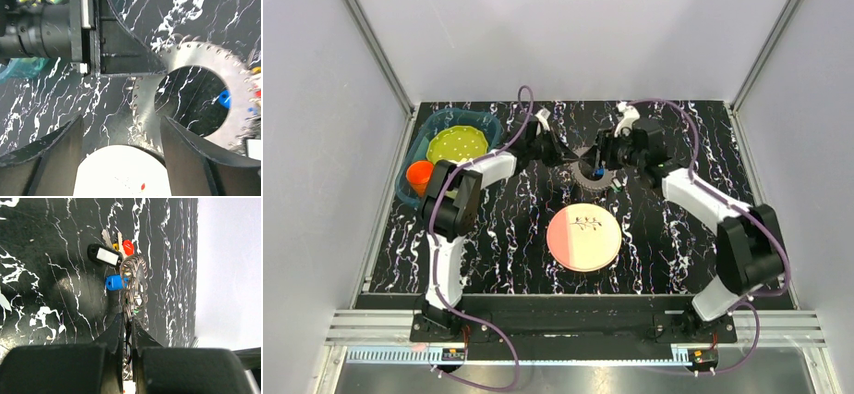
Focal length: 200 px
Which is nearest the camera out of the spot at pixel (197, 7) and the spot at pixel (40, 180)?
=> the spot at pixel (40, 180)
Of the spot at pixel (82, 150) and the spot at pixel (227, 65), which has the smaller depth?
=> the spot at pixel (227, 65)
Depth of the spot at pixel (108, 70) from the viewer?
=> approximately 223 mm
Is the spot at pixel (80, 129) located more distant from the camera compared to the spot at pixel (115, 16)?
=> nope
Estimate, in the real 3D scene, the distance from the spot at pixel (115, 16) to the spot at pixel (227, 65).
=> approximately 140 mm
